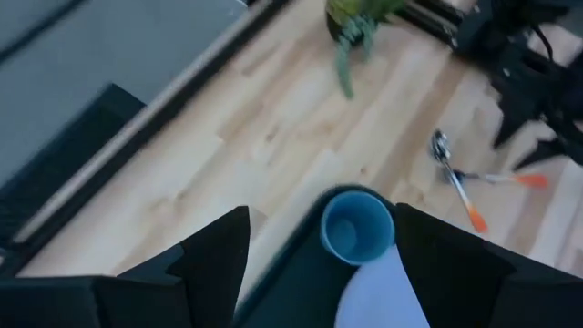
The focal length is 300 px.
fingertip-to-cup at (357,231) lateral offset (cm):
right: 8.3
Image up/down needed from the gripper's centerline for the cup at (357,231):
down
